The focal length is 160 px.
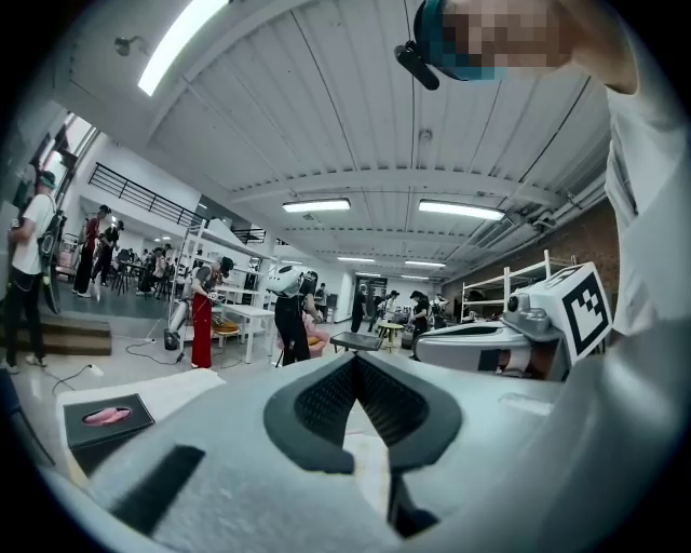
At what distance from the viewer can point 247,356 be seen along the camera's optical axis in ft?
6.466

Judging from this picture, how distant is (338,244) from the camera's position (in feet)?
15.436

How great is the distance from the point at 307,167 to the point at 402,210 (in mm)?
1792

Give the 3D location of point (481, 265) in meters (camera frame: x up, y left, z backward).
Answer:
(0.261, -3.928, -4.103)

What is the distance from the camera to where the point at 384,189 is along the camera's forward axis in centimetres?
235.4

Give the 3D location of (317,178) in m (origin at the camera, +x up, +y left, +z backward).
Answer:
(1.390, 0.459, -2.161)

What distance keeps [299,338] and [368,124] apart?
235.9cm

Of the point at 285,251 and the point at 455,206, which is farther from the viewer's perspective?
the point at 285,251

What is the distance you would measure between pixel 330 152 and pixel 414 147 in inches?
38.98

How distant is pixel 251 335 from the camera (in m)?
2.021

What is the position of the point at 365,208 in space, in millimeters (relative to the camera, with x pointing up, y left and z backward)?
(1248, -308, -3000)

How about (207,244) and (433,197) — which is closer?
(433,197)

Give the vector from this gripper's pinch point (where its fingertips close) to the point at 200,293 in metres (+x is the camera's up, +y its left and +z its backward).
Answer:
(-0.155, 1.606, -1.275)

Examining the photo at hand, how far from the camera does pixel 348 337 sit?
2209mm

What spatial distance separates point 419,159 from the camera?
5.364ft

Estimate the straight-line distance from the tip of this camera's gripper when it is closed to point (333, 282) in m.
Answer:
4.773

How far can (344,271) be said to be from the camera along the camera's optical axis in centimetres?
486.2

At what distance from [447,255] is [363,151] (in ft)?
13.201

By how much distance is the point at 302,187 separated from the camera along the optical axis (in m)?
2.226

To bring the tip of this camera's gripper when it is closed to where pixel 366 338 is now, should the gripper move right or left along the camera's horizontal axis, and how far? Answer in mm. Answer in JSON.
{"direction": "right", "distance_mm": 242}

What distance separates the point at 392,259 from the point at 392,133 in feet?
12.154

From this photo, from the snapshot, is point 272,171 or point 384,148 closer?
point 384,148

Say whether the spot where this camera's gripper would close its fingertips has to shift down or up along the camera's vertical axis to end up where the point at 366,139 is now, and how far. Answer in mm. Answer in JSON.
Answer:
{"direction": "up", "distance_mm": 1538}

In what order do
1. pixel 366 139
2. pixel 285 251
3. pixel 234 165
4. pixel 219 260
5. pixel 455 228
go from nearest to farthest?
pixel 366 139 → pixel 219 260 → pixel 234 165 → pixel 455 228 → pixel 285 251

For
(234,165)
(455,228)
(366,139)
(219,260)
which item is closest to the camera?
(366,139)

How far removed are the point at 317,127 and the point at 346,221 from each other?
2.272 metres

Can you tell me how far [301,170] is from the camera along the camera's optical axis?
2.103m
